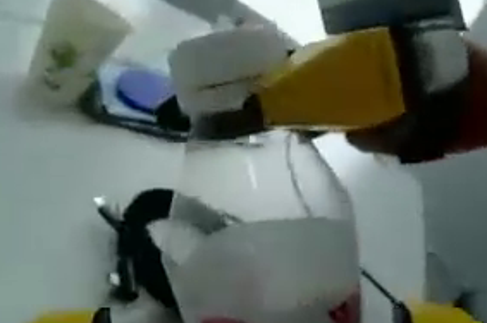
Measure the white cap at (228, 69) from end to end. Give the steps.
Physical size ≈ 2.9 cm
Endpoints: (172, 81), (286, 58)
Apparent size = sqrt((286 - 172)^2 + (81 - 58)^2) = 116 px
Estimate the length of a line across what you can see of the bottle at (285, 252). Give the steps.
Physical size ≈ 5.6 cm
Endpoints: (167, 270), (354, 242)
Apparent size = sqrt((354 - 167)^2 + (270 - 242)^2) = 189 px
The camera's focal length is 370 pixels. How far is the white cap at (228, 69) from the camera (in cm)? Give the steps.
Distance = focal length * physical size / apparent size = 370 * 2.9 / 116 = 9.2 cm
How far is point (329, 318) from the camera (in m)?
0.097
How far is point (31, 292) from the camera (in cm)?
13.7
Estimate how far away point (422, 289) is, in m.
0.466
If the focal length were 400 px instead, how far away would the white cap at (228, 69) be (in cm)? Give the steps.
Distance = focal length * physical size / apparent size = 400 * 2.9 / 116 = 10.0 cm
